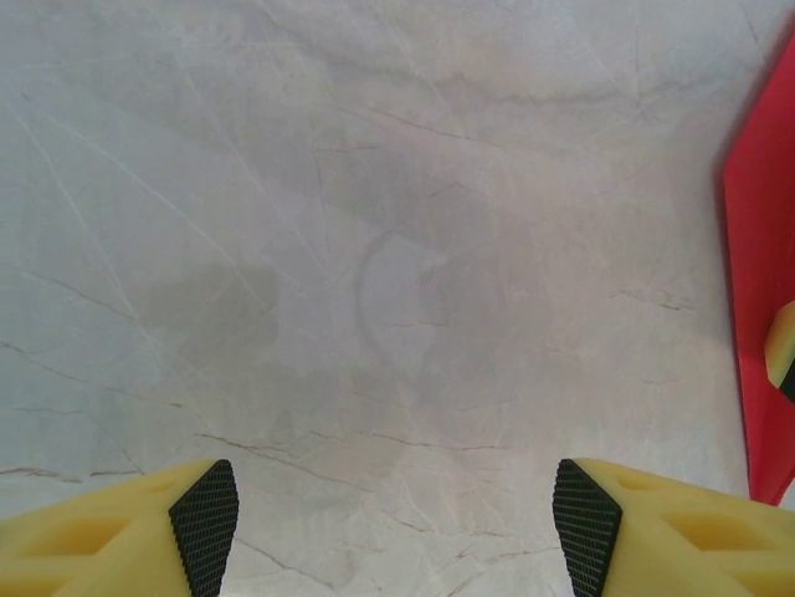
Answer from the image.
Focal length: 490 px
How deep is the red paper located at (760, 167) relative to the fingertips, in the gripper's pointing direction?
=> About 4.7 inches
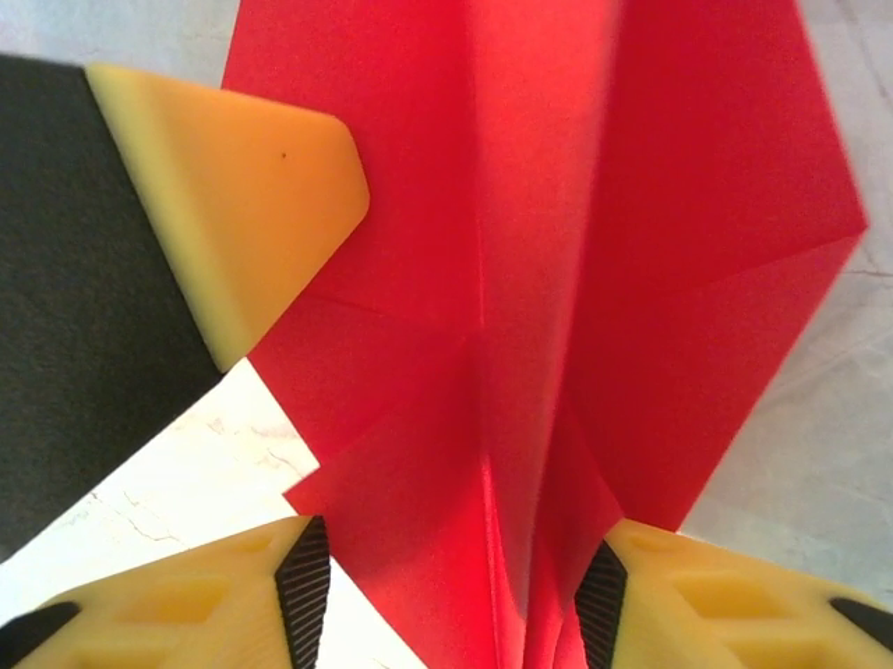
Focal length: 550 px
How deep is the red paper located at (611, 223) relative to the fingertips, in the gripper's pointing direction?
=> About 0.6 inches
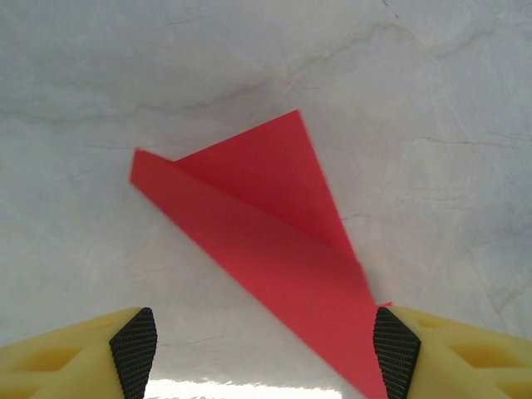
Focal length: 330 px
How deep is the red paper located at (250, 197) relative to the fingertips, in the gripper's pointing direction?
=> About 2.9 inches
